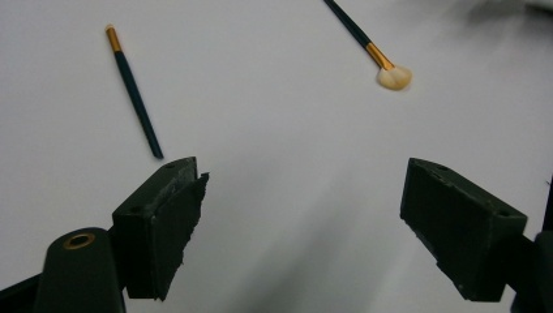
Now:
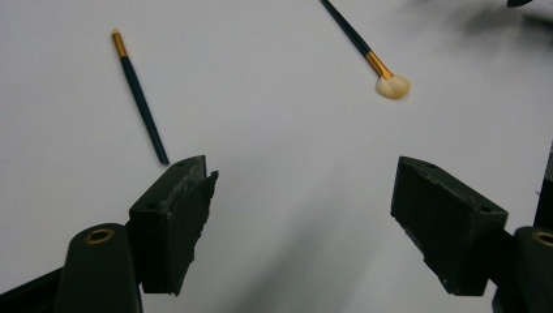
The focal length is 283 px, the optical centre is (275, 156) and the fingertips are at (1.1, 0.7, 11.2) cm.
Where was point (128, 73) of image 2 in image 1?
[122, 68]
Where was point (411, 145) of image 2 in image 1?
[415, 137]
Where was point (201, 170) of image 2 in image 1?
[191, 171]
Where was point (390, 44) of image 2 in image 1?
[390, 35]
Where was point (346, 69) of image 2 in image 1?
[345, 61]
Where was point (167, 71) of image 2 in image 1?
[162, 65]
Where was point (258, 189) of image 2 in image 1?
[256, 189]
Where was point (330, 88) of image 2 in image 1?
[330, 80]
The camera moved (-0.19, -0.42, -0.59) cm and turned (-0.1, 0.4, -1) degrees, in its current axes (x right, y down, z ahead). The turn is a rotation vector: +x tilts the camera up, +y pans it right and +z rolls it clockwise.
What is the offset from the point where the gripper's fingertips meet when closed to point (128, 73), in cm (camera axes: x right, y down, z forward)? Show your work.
In image 1: (122, 68)
Lens distortion: small
Corrected for the turn = (122, 68) rotated by (0.1, -0.4, 1) degrees = (121, 64)
Shift in y = 64 − 73 = -9 px, too small to triangulate
Depth ≈ 21.6 cm
Right of the camera = (x − centre x) × depth ÷ focal length = (128 − 275) × 21.6 ÷ 283 = -11.2 cm
Down from the camera = (y − centre y) × depth ÷ focal length = (73 − 156) × 21.6 ÷ 283 = -6.3 cm
From the fingertips = (right, down, depth) − fingertips = (-11.2, -6.3, 21.6) − (1.1, 0.7, 11.2) = (-12.3, -7.0, 10.4) cm
If I closed now, would that point be between the fingertips? no
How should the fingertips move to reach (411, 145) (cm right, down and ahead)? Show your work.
In image 1: (415, 137)
Lens distortion: small
Corrected for the turn = (415, 137) rotated by (0.1, -0.4, 1) degrees = (413, 139)
Shift in y = 139 − 145 = -6 px, too small to triangulate
Depth ≈ 20.4 cm
Right of the camera = (x − centre x) × depth ÷ focal length = (411 − 275) × 20.4 ÷ 283 = 9.8 cm
Down from the camera = (y − centre y) × depth ÷ focal length = (145 − 156) × 20.4 ÷ 283 = -0.8 cm
From the fingertips = (right, down, depth) − fingertips = (9.8, -0.8, 20.4) − (1.1, 0.7, 11.2) = (8.7, -1.5, 9.2) cm
If I closed now, would that point be between the fingertips? no
